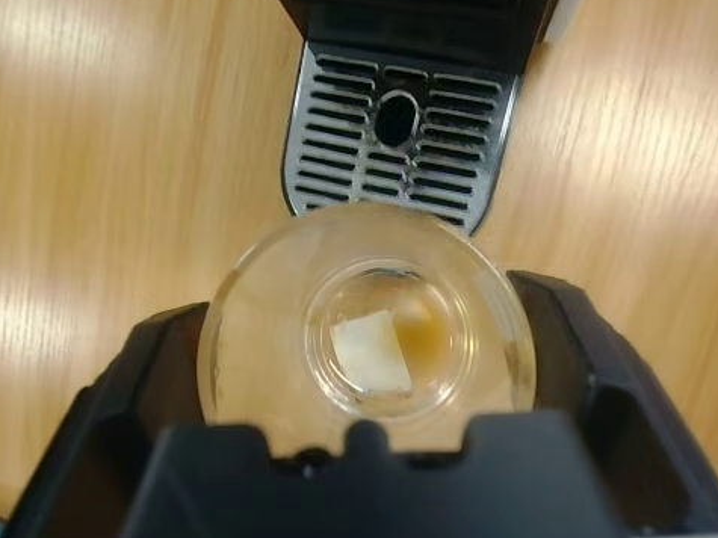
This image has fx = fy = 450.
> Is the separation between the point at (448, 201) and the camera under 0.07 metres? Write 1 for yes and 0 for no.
0
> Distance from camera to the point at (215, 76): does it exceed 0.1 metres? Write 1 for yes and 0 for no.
1
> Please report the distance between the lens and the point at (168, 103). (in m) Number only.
0.225
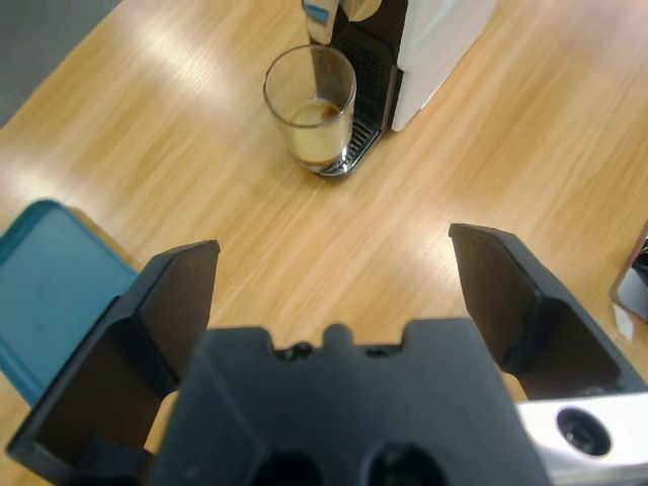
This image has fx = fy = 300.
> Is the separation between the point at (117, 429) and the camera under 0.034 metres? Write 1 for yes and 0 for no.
0
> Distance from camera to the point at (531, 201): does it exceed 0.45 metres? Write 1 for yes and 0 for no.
0
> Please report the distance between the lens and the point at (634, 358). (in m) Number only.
0.286
